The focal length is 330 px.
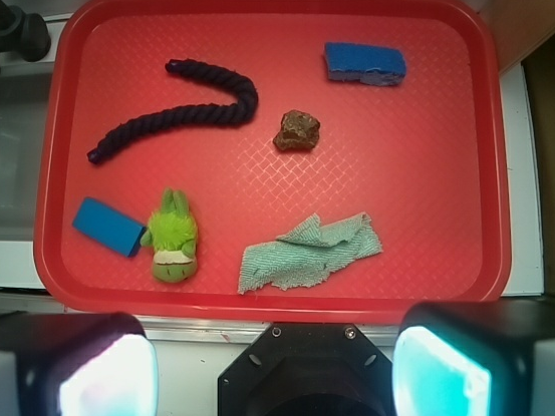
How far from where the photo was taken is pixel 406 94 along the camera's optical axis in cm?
31.0

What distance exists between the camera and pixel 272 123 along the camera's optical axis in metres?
0.302

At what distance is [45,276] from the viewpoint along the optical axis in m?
0.270

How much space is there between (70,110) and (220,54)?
151 millimetres

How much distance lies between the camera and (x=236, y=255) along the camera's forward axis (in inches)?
11.36

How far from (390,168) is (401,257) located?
0.260 ft

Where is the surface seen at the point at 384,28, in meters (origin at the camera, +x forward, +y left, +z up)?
(0.317, -0.104, 0.173)

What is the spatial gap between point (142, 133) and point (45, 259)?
0.140m

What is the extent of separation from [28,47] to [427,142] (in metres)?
0.390

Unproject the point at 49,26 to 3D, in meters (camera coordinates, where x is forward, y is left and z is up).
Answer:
(0.314, 0.235, 0.189)

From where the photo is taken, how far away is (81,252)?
0.285 meters

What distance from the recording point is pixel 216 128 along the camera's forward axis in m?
0.300

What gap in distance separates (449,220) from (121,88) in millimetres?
325

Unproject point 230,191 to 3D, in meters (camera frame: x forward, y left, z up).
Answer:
(0.294, 0.042, 0.014)

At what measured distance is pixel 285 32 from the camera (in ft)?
1.026

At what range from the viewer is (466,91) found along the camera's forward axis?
1.031 ft

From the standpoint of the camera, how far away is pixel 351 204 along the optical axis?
0.975 feet

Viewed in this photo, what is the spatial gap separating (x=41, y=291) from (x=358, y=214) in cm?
29.8
